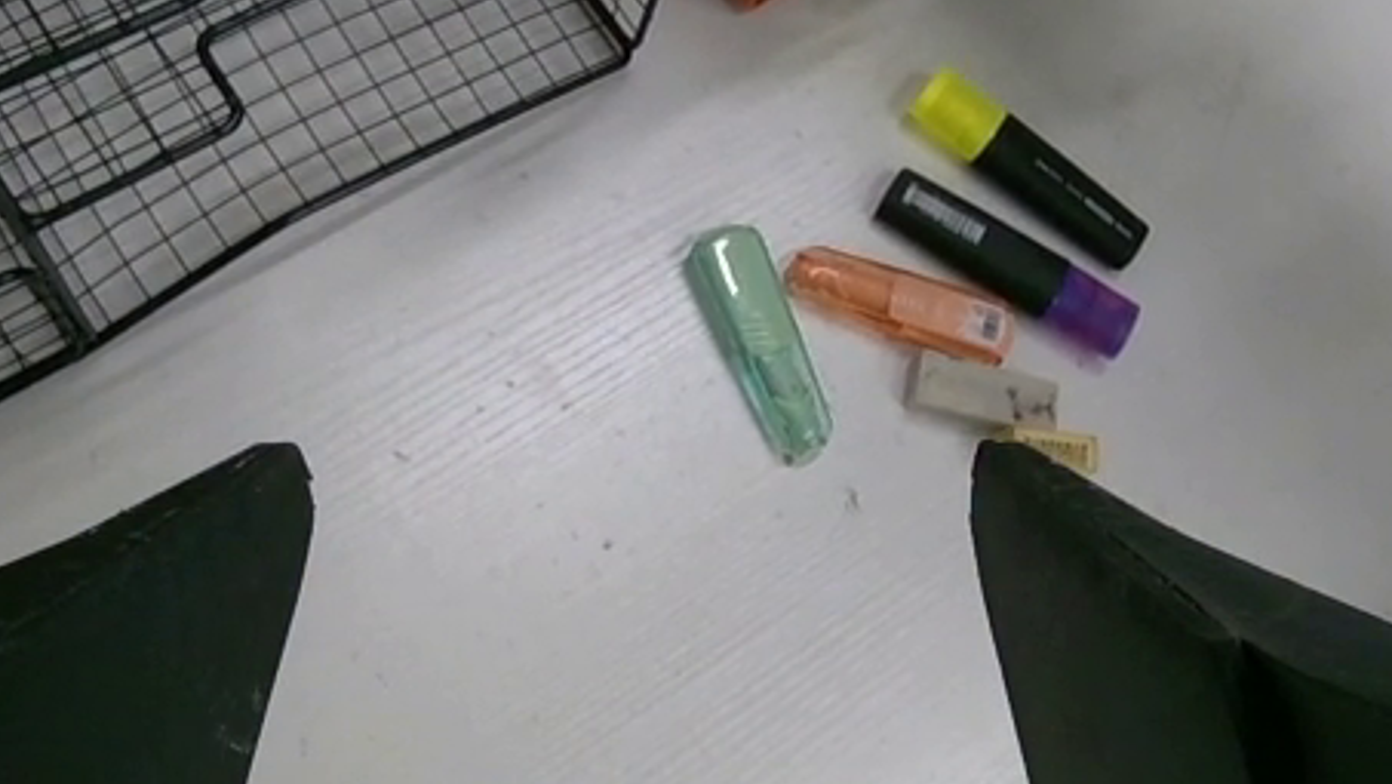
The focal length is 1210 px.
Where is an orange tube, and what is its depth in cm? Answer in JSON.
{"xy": [904, 305], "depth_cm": 43.4}
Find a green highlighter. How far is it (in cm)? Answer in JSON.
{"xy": [735, 275], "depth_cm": 42.3}
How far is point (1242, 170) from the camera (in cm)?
50.3
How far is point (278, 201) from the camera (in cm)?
40.8
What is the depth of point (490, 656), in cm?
37.7
